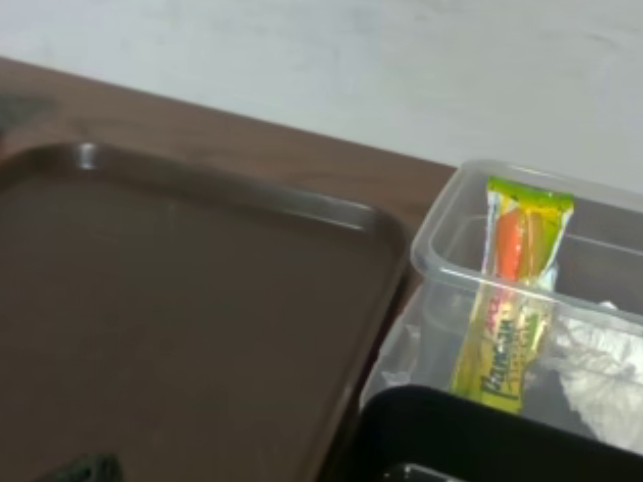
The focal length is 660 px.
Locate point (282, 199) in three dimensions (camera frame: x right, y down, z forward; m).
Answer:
(-0.026, -0.031, 0.513)

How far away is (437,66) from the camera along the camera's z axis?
0.574 m

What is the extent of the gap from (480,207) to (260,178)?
0.804ft

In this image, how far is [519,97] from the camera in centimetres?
55.5

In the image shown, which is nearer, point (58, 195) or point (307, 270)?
point (307, 270)

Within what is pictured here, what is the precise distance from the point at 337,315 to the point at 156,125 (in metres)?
0.310

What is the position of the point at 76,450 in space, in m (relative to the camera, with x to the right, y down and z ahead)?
(-0.104, 0.092, 0.308)

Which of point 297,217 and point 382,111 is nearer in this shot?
point 297,217

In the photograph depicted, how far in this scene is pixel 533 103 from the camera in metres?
0.552

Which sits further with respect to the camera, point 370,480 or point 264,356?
point 264,356

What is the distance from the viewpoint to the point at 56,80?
70.9 cm

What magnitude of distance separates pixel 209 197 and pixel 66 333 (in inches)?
6.81

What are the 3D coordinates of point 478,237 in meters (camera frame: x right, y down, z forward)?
(0.084, -0.002, 0.346)

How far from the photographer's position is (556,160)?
564mm

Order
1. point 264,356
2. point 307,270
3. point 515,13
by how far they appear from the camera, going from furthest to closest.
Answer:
point 515,13
point 307,270
point 264,356

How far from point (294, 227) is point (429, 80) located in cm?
19.7

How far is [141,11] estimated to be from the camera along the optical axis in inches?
26.20

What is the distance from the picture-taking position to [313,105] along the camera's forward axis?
636mm

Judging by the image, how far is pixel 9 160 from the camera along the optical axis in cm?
51.7

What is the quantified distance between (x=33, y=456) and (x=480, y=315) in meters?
0.204

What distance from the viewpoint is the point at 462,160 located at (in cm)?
60.0

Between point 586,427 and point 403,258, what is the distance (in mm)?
178

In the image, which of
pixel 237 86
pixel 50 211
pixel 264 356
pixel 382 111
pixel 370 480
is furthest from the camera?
pixel 237 86
